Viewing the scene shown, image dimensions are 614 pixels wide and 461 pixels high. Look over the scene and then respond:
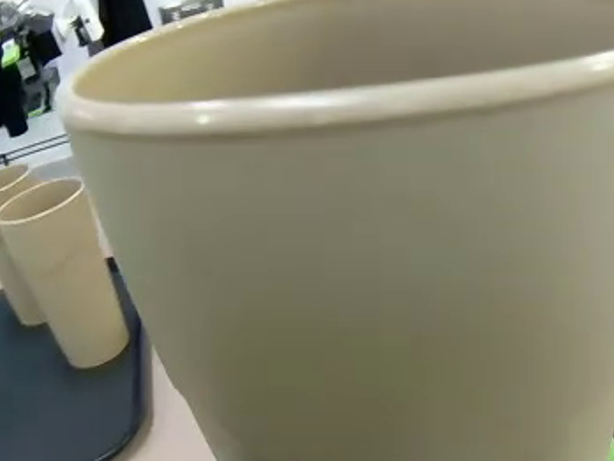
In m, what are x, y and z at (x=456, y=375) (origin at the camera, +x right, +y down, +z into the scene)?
(0.016, 0.016, 0.066)

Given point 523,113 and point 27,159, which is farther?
point 27,159

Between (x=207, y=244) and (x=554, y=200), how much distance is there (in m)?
0.034

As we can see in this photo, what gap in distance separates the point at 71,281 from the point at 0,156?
400.7 centimetres

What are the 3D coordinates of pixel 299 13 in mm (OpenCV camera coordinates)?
(-2, -41, 118)

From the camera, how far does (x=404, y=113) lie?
0.053 m

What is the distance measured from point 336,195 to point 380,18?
0.237 ft

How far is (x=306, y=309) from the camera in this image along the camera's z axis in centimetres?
6.3

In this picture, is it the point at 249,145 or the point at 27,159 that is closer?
the point at 249,145

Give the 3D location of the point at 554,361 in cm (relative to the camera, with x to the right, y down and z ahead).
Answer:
(2.8, 1.5, 6.8)

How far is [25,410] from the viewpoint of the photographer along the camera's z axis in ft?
1.725

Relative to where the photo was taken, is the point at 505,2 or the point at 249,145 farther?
the point at 505,2

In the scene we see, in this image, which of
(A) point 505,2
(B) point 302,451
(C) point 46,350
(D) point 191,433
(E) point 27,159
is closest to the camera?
(B) point 302,451

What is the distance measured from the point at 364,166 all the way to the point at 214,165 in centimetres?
1.4

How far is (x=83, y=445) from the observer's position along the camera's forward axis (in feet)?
1.548

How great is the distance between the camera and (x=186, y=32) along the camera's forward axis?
106mm

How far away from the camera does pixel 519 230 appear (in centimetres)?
5.8

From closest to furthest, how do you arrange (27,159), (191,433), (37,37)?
(191,433) < (37,37) < (27,159)

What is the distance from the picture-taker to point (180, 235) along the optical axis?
0.064 m

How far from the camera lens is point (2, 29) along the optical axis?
37.01 inches

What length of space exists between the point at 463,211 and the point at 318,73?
0.237ft

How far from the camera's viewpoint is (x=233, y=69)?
11.5 cm
